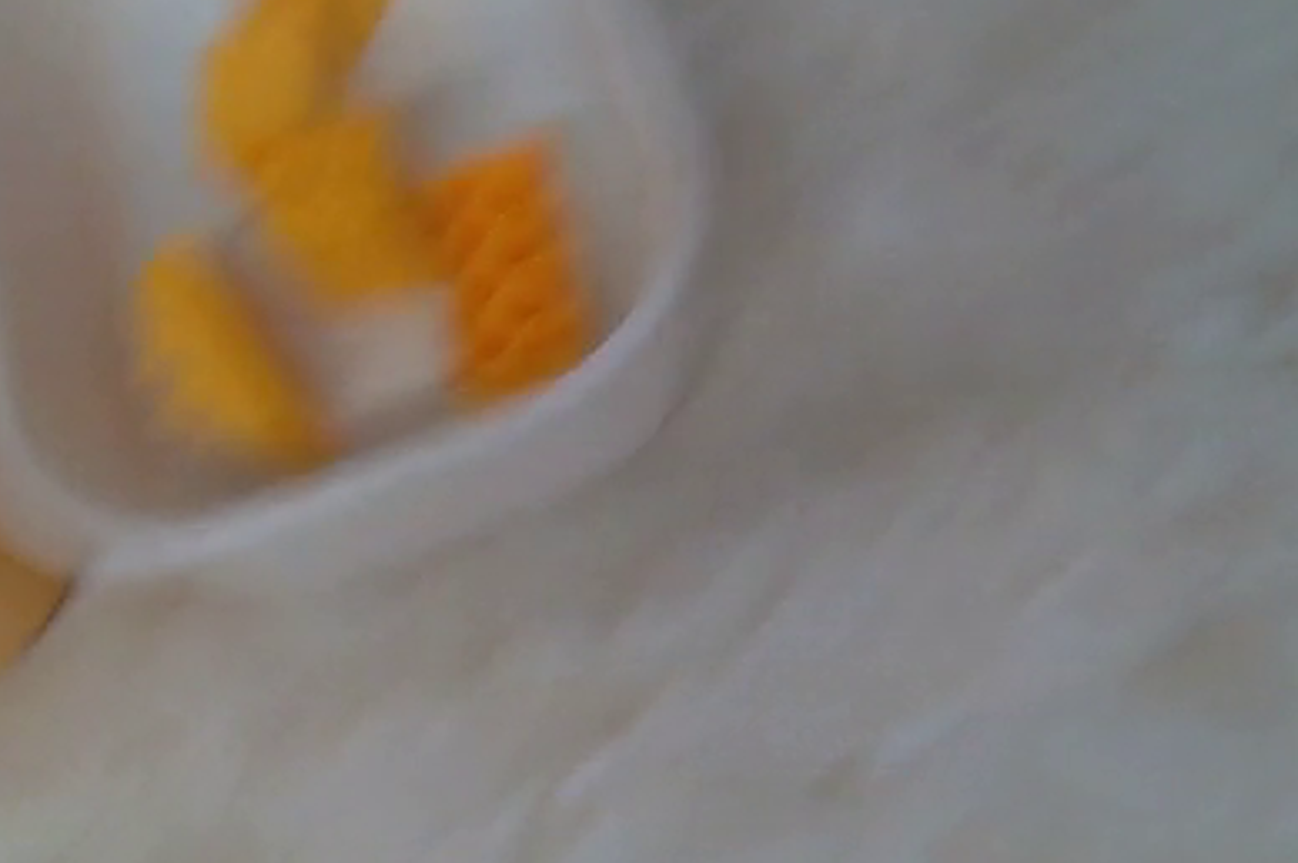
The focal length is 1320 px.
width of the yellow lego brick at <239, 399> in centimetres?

3.2

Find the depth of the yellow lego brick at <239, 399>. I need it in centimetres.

31.0

